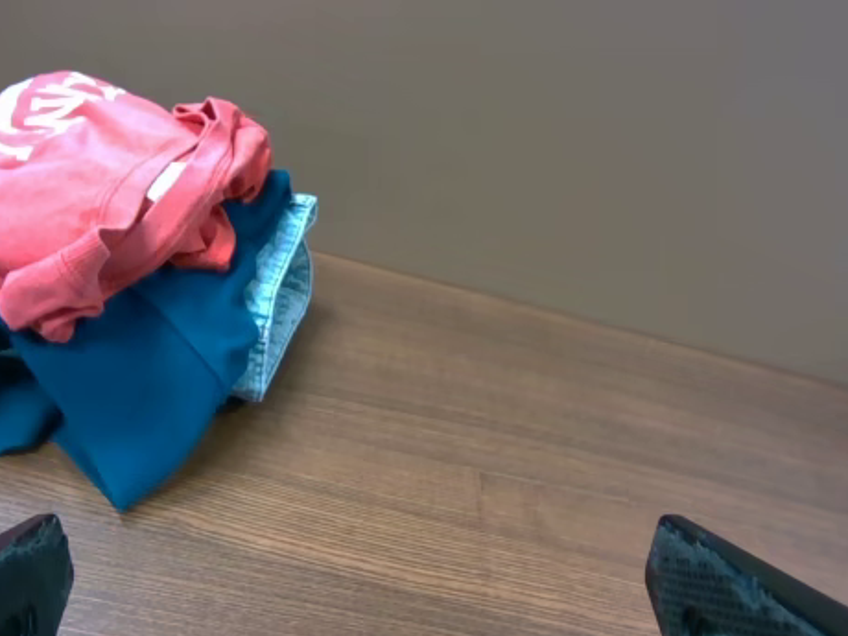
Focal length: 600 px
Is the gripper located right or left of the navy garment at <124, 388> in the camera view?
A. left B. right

B

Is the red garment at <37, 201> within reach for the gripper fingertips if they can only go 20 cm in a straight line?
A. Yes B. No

B

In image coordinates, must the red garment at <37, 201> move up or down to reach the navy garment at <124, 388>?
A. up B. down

B

